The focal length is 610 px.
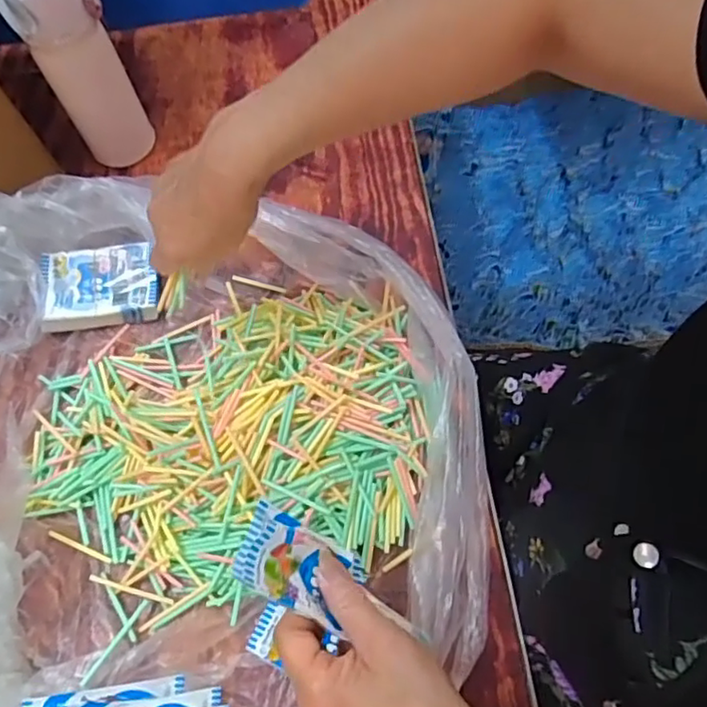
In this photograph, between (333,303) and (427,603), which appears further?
(333,303)

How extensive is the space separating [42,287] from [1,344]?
62 millimetres

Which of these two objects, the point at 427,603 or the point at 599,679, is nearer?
the point at 599,679

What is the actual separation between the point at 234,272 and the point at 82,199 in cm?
14.7

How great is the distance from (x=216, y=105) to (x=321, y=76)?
396 millimetres

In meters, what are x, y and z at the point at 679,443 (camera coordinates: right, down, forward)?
(0.158, 0.044, 0.293)

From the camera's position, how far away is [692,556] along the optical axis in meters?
0.257

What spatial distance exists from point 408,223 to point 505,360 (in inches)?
6.49

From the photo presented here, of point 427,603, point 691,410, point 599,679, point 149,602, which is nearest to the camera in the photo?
point 691,410

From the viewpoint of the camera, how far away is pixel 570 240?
34.73 inches

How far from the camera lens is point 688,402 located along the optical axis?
298 millimetres

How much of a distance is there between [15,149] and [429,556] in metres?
0.525

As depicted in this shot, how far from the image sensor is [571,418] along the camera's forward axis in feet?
1.523

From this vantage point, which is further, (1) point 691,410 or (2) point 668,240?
(2) point 668,240

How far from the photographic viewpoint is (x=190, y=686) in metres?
0.437

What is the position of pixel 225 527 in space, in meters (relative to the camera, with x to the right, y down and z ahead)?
(-0.098, 0.133, 0.463)

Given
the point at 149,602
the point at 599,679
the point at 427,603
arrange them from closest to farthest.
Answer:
the point at 599,679 → the point at 427,603 → the point at 149,602

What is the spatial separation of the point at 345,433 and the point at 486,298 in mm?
429

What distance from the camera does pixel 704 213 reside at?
864mm

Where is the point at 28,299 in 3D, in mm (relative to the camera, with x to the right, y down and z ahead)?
(-283, -47, 529)

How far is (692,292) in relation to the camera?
0.810 meters

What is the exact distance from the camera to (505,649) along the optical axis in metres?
0.446

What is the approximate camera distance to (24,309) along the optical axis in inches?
20.79
